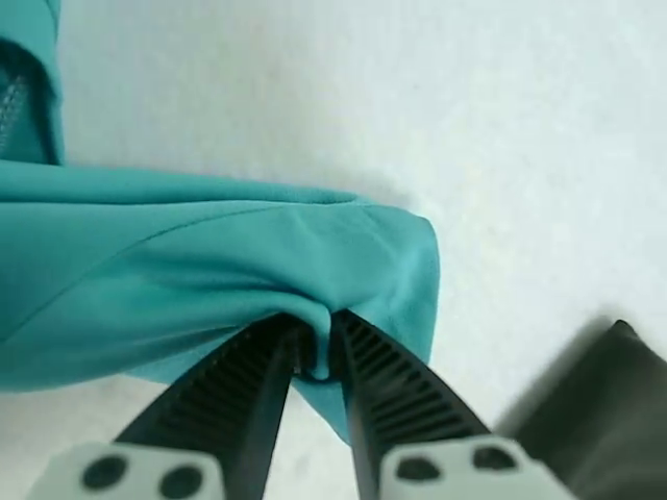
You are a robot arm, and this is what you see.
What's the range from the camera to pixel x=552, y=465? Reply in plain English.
From the lens, pixel x=552, y=465 is about 6.2 inches away.
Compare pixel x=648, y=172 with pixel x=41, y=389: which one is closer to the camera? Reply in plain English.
Looking at pixel x=648, y=172 and pixel x=41, y=389, what sits nearer the lens is pixel x=41, y=389.
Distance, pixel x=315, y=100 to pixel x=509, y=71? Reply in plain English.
From pixel x=315, y=100 to pixel x=509, y=71 it is 2.5 inches.
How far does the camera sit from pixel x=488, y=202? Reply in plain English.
Measured from the camera, pixel x=488, y=202 is 6.1 inches away.
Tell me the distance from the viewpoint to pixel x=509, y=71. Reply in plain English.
Pixel x=509, y=71 is at a depth of 5.9 inches.
